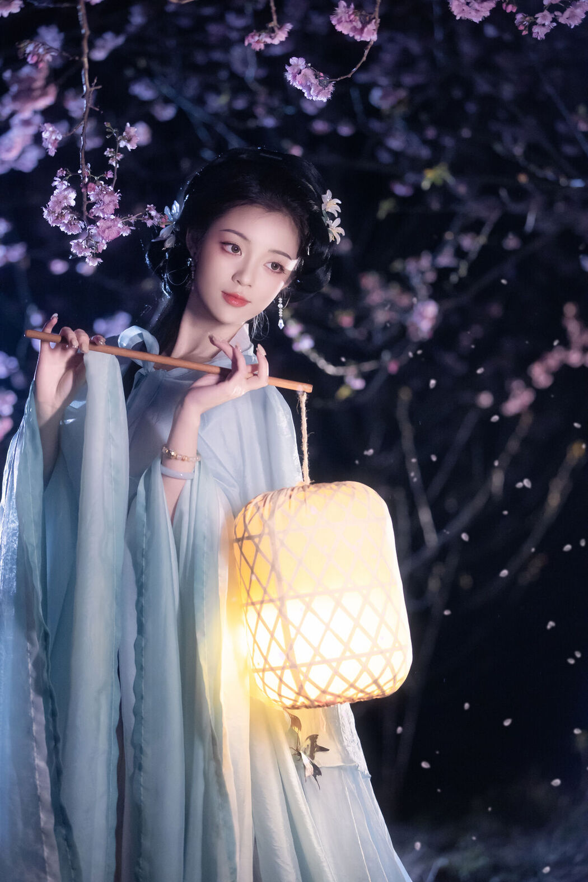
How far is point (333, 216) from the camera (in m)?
3.042
